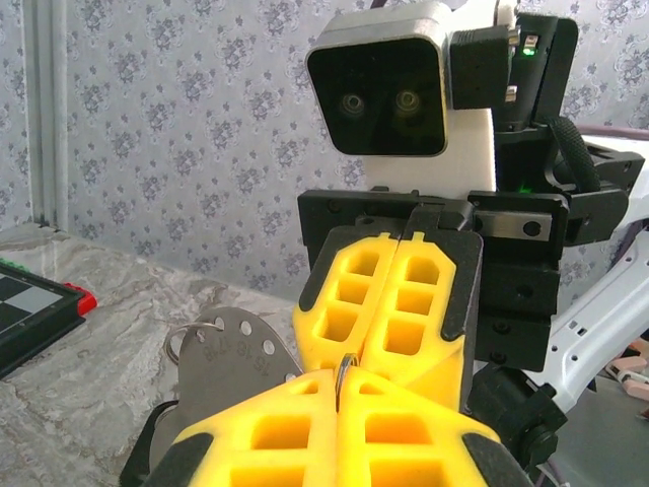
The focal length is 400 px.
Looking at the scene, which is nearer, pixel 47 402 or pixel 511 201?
pixel 511 201

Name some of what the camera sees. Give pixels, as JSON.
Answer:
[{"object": "keyring", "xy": [345, 367]}, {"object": "stamped key", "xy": [228, 350]}]

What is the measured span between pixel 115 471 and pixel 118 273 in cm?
34.5

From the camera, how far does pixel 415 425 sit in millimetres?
70

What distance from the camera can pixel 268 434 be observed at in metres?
0.073

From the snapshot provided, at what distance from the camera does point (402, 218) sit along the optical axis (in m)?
0.152

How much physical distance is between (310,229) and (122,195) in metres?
0.686

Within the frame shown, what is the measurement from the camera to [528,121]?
0.198m

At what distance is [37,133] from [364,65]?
2.532 feet

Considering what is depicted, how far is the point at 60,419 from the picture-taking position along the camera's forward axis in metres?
0.386

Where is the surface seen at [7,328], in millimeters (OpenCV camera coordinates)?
(-343, 90, 419)

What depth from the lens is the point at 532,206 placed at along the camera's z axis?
14.2cm

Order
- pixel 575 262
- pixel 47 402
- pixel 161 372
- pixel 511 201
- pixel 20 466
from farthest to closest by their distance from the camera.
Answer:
pixel 575 262 > pixel 161 372 > pixel 47 402 > pixel 20 466 > pixel 511 201

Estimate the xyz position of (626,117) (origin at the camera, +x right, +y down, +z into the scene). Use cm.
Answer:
(44.3, -18.9, 58.7)

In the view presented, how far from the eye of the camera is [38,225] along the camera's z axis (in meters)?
0.721

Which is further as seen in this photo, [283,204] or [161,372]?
[283,204]

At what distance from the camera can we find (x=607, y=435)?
1.871 feet

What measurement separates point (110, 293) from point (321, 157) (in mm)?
387
